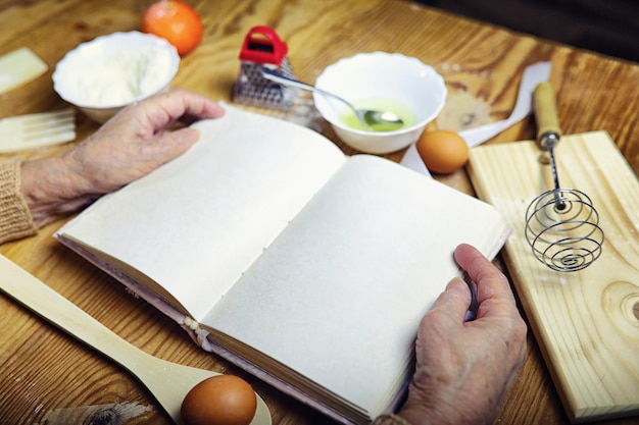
> Do you think the surface at x=296, y=353 or the metal grater at x=253, y=77 is closer to the camera?
the surface at x=296, y=353
> Let me know whether the metal spoon at x=359, y=113 is farther from the camera than 50 inches. Write 1 for yes and 0 for no.
0
> What's the camera depth reading for the brown egg at x=442, y=151 (inches)? No need to be exact.
about 36 inches
> How far back from the lens is the surface at x=526, y=90 (inches)? No need to be exact.
about 39 inches
